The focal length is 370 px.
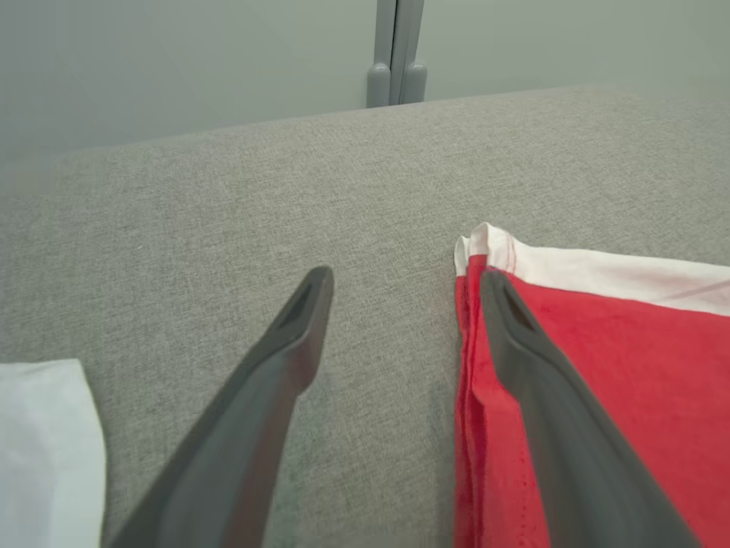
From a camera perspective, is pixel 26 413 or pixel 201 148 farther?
pixel 201 148

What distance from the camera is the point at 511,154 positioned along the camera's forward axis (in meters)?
0.247

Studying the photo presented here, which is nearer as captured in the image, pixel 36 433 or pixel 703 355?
pixel 36 433

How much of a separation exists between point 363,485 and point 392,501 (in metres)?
0.011

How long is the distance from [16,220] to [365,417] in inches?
8.09

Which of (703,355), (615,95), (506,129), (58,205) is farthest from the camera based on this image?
(615,95)

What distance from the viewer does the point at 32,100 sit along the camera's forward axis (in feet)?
1.545

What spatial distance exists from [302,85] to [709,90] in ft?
1.725

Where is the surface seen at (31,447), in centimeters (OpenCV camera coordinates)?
(-10.3, 5.3, 11.8)

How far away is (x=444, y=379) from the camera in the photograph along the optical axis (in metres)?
0.149

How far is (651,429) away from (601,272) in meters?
0.068

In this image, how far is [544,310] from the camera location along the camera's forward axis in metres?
0.159

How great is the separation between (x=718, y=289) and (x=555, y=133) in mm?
162

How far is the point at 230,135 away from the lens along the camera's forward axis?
0.258m

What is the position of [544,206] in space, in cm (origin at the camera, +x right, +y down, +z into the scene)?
(10.7, -4.0, 21.3)

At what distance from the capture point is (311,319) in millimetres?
87

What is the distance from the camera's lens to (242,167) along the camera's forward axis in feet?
0.746

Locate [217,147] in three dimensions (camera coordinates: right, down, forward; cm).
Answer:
(-9.5, -8.3, 24.5)

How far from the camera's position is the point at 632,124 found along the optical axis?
0.947 feet

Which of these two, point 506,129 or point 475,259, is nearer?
point 475,259

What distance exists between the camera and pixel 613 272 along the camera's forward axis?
16.3 cm

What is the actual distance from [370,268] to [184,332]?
84mm

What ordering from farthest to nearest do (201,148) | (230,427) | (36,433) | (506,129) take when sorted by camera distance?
1. (506,129)
2. (201,148)
3. (36,433)
4. (230,427)
